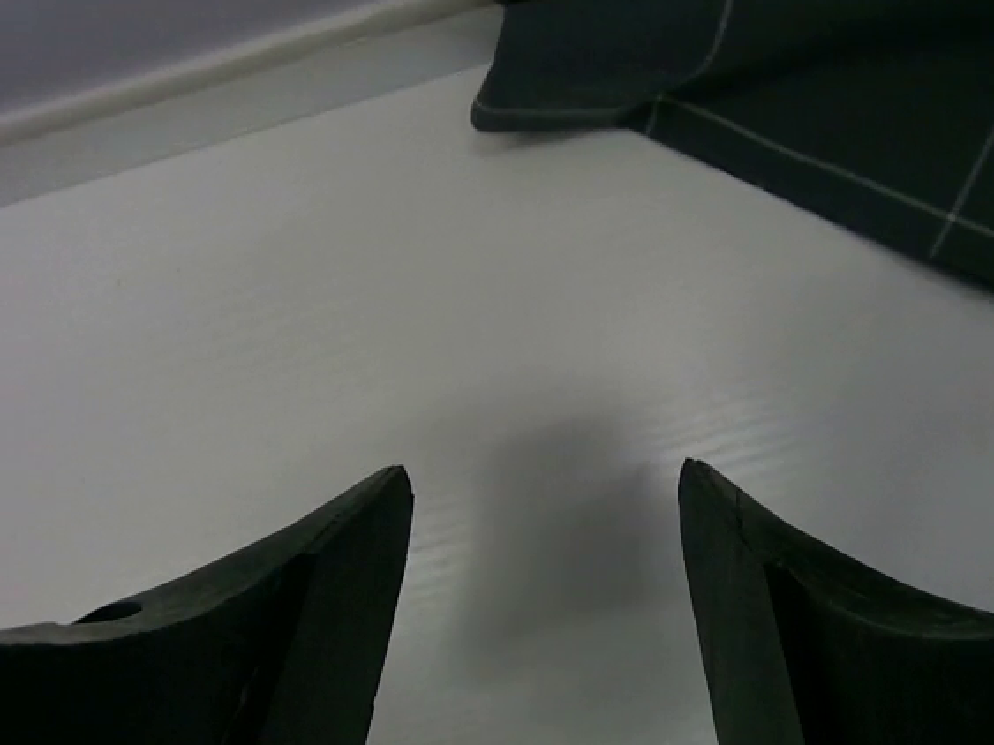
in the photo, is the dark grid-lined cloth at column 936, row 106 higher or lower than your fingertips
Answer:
Higher
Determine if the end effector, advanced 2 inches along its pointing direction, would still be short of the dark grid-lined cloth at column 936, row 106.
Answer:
Yes
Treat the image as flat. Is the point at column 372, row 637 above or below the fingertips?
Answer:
Below
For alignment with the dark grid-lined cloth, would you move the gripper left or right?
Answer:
right
